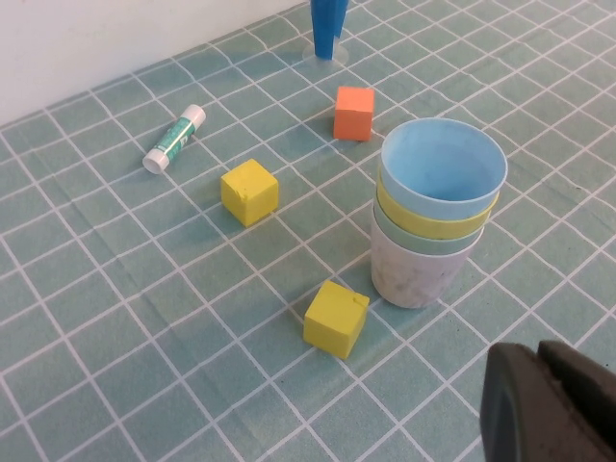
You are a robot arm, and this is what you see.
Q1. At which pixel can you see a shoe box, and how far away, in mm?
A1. not visible

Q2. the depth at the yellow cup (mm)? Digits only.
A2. 350

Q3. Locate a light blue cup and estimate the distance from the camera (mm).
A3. [443, 172], 393 mm

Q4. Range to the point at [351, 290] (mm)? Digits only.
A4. 460

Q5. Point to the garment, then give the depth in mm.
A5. not in the image

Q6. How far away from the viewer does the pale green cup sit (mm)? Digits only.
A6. 374

